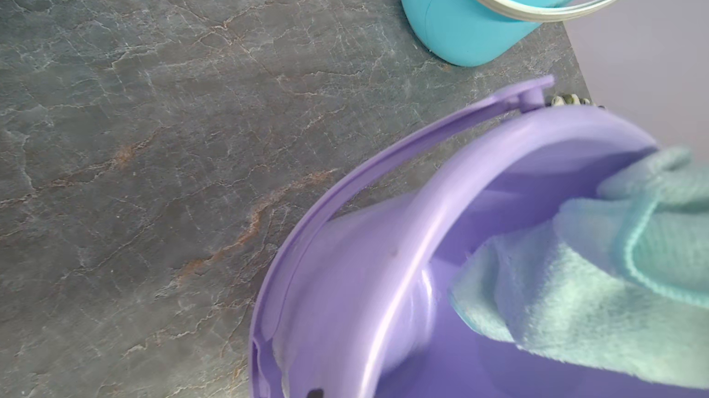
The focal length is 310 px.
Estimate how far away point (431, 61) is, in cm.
39.8
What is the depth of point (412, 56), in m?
0.387
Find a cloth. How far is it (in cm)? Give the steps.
Position in the image: (603, 293)
Endpoints: (609, 369), (623, 169)
Apparent size = √((623 - 609)² + (369 - 169)²) = 200 px
Actual size ≈ 7.0 cm
Depth = focal length · actual size / apparent size = 310 · 7.0 / 200 = 10.8 cm
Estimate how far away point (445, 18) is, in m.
0.338
